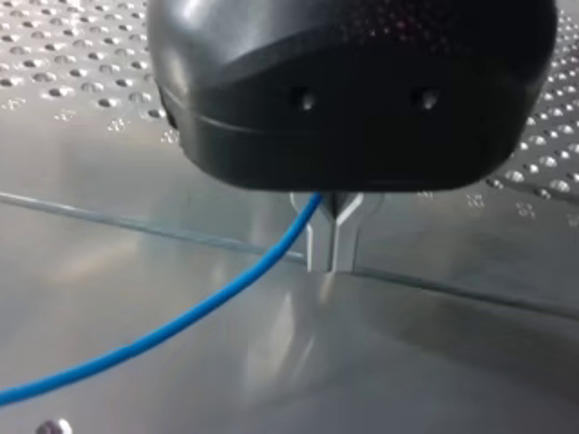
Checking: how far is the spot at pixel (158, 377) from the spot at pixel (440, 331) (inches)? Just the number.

3.1

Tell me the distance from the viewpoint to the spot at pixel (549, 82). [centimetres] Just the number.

33.5

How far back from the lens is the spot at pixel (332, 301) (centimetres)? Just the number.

15.6

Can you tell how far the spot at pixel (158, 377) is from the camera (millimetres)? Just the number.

127

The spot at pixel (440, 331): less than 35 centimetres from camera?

yep

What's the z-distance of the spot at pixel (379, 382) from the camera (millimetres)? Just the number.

137

